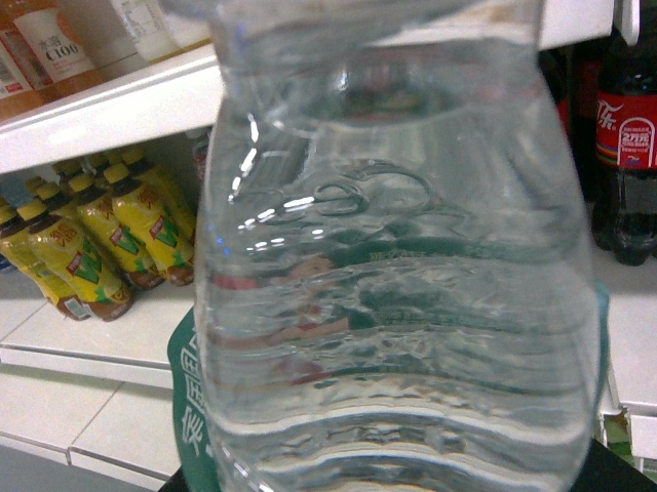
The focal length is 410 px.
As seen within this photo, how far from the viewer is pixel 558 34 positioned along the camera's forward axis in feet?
0.56

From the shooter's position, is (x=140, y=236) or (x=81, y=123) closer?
(x=81, y=123)

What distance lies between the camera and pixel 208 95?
0.22 meters

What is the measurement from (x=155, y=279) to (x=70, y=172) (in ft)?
0.69

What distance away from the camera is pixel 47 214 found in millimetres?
560

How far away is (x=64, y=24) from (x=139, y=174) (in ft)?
0.72

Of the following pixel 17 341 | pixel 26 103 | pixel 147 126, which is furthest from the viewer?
pixel 17 341

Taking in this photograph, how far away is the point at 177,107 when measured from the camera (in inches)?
9.29

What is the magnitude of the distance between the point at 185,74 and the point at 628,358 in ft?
1.26

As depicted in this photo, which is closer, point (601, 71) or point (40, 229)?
point (601, 71)

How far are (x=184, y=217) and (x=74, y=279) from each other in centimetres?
17.7

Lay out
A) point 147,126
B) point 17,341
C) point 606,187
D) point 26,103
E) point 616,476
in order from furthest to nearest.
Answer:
point 17,341 > point 26,103 > point 606,187 > point 147,126 > point 616,476

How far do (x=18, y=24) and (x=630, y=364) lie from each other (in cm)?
78.2

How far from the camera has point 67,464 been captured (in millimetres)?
804

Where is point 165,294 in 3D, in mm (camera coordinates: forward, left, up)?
(645, 268, -63)

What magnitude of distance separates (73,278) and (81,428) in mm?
433

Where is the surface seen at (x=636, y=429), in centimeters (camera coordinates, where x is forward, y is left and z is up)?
(29.4, -21.8, -12.7)

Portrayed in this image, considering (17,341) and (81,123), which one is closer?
(81,123)

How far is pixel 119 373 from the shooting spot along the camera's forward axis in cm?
55.3

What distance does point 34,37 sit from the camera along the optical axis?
53.9 cm

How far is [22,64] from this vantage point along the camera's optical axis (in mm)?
514

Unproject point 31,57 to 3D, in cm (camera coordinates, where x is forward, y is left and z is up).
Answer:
(53.7, 40.1, 26.1)

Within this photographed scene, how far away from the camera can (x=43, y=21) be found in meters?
0.54
